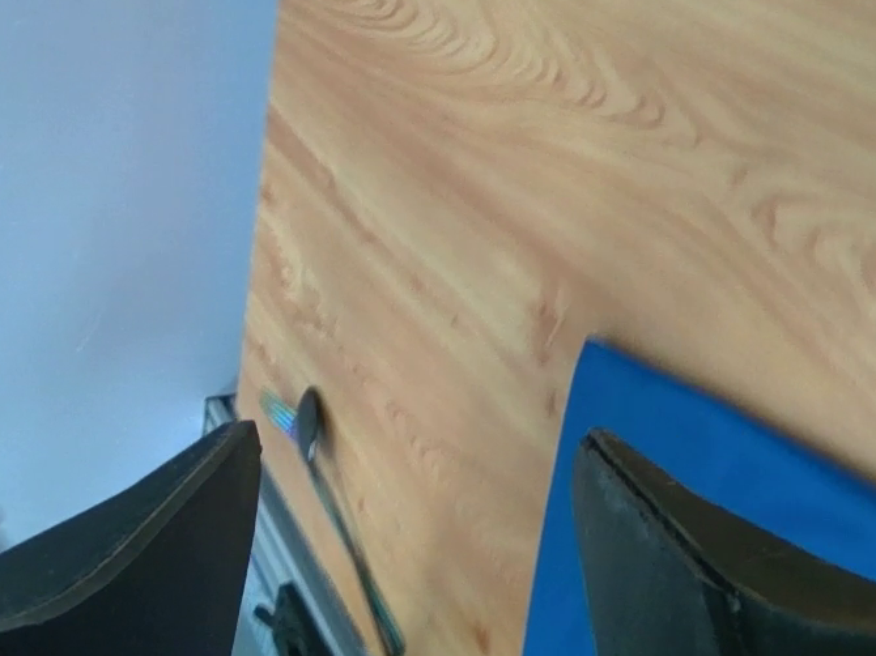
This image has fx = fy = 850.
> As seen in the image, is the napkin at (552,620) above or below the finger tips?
Below
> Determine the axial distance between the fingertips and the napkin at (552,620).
Approx. 5.7cm
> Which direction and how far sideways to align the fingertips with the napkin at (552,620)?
Right: 6.0cm
